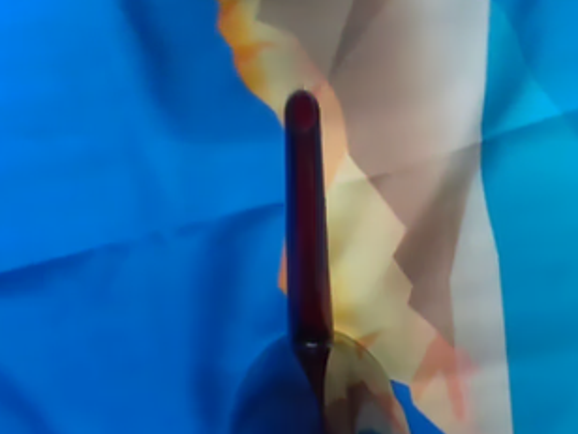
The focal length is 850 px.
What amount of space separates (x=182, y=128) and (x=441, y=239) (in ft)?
0.516

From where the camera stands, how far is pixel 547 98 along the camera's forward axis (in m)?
0.480

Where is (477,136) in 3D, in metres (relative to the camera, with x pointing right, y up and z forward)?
(0.106, 0.045, 0.474)

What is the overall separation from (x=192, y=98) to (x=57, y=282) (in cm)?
12.6

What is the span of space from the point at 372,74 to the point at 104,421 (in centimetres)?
24.4

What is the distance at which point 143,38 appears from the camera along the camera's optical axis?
47.8 cm

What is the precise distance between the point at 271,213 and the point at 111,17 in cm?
13.8

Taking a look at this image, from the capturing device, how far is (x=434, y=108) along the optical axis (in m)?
0.474

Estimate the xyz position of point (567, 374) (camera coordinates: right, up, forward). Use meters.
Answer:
(0.160, -0.090, 0.475)

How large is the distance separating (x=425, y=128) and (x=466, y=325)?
11.4cm

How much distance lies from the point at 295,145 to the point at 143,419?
0.222 metres

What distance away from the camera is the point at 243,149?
47.6 centimetres

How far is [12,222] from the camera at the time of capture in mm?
475

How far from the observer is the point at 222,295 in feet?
1.552

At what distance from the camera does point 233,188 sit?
0.474m

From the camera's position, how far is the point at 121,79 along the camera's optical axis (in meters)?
0.477

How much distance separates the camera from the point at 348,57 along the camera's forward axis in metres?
0.479

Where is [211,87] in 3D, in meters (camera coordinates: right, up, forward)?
(-0.043, 0.072, 0.477)
